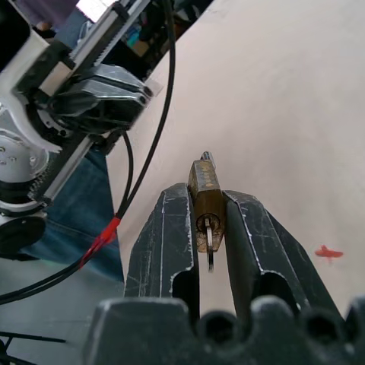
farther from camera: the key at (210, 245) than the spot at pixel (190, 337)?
yes
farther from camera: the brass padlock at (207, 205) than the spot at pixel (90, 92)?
no
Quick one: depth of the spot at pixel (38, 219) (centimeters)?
roughly 34.3 centimeters
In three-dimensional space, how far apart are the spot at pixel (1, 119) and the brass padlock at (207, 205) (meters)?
roughly 0.216 meters
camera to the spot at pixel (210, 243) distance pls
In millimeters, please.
roughly 93 millimeters
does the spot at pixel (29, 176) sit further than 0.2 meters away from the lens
yes
